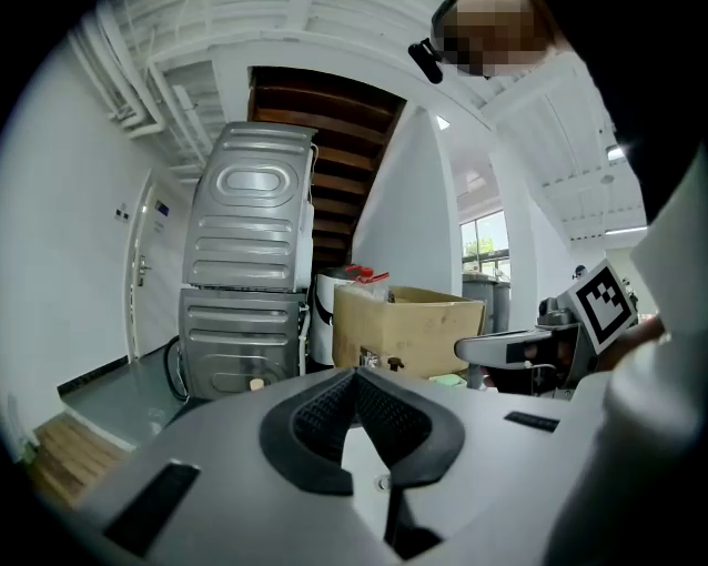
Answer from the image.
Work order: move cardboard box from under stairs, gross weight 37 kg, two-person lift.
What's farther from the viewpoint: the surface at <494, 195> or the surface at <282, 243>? I think the surface at <494, 195>.
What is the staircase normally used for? Walking between floors
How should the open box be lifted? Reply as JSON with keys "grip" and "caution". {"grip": "support it from underneath with both hands", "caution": "keep it level so nothing spills out"}
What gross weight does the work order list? 37 kg
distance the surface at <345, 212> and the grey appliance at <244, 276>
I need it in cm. Approximately 157.5 cm.
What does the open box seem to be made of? It seems to be made of brown cardboard.
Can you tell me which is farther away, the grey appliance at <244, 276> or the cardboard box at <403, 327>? That would be the grey appliance.
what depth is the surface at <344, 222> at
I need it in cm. 211.3 cm, roughly.
